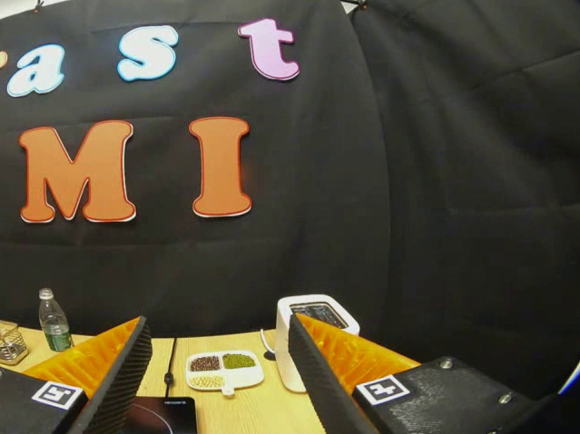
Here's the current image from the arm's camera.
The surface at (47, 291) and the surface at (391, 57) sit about 1275 mm from each other.
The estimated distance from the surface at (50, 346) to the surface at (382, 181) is 1065 mm.
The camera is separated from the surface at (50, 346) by 408 mm.
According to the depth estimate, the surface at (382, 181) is 943 mm from the camera.
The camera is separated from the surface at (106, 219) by 663 mm.
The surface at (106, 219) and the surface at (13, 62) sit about 757 mm from each other.
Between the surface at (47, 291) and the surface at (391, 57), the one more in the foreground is the surface at (47, 291).
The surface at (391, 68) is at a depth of 877 mm.
